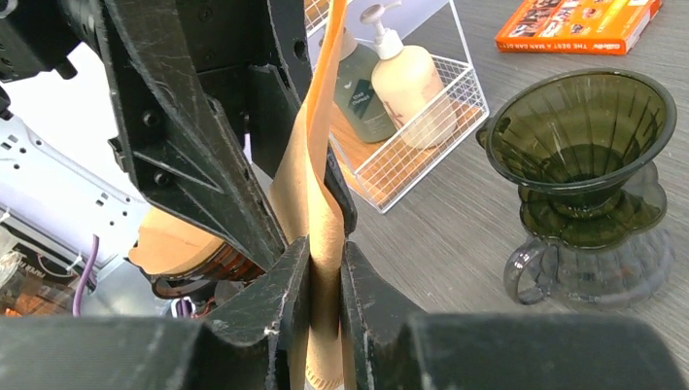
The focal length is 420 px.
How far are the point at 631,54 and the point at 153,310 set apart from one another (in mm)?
759

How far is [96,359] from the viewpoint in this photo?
3.1 cm

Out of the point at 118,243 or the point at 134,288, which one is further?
the point at 134,288

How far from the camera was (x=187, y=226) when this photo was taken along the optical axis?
318mm

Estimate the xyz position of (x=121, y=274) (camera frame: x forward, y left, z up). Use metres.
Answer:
(0.789, 0.428, -0.153)

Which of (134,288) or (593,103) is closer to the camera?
(593,103)

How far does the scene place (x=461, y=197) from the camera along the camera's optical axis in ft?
1.65

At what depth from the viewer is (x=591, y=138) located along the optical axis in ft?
1.01

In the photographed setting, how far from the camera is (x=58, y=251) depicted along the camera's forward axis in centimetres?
80.0

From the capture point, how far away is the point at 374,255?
0.51 m

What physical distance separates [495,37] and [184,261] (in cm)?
55.2

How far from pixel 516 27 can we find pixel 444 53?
0.409 feet

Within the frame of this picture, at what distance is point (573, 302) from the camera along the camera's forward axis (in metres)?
0.36

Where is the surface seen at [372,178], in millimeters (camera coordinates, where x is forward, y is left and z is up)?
(585, -38, 23)

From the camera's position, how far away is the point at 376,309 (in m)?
0.08

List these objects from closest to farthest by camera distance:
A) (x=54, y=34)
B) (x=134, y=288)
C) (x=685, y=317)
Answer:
1. (x=54, y=34)
2. (x=685, y=317)
3. (x=134, y=288)

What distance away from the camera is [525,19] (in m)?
0.62

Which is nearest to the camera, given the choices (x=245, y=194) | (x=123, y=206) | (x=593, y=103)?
(x=245, y=194)

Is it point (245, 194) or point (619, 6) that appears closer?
point (245, 194)

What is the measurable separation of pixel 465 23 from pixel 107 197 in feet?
2.06

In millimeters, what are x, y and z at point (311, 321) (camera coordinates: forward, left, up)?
(119, 10, -36)

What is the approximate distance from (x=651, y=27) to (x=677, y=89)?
12.1cm

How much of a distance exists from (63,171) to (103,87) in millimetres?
306
